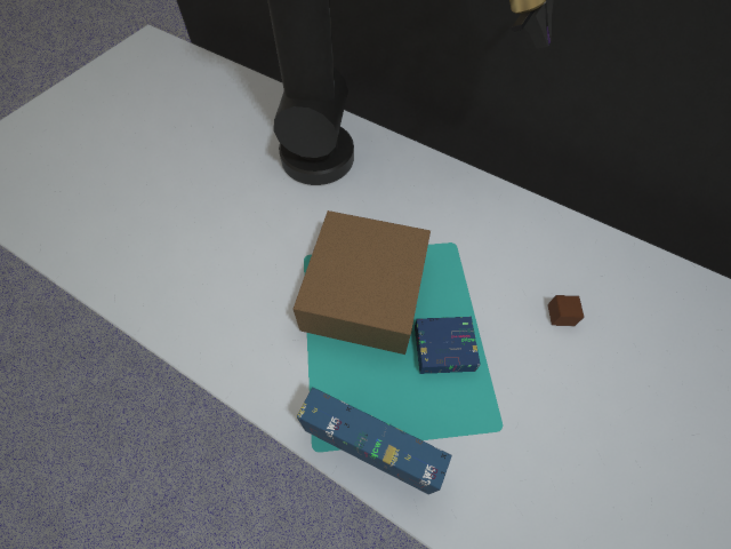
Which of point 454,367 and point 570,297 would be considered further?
point 570,297

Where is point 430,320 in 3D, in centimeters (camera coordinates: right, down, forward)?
(9.2, 6.6, 61.1)

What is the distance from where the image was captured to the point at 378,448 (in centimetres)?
46.8

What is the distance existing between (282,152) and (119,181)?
0.300m

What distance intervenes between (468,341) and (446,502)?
0.668ft

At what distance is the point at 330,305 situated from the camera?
22.42 inches

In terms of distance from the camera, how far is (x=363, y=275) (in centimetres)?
59.3

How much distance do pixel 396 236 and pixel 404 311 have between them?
4.76 inches

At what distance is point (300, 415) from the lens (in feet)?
1.592

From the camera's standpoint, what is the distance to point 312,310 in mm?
566

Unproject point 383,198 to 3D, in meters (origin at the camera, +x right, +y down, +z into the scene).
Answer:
(0.031, -0.134, 0.761)

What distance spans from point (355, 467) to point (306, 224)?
15.25 inches

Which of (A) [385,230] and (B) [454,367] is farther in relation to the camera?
(A) [385,230]

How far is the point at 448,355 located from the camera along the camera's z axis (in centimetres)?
58.6

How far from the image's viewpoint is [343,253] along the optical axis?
61.1cm

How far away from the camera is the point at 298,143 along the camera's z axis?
703 mm

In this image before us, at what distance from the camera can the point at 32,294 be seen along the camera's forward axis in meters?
1.512

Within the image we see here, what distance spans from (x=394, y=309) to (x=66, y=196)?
2.043 feet

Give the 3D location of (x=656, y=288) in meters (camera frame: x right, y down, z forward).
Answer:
(0.456, 0.022, 0.675)

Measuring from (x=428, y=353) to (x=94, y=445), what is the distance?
118.5 cm
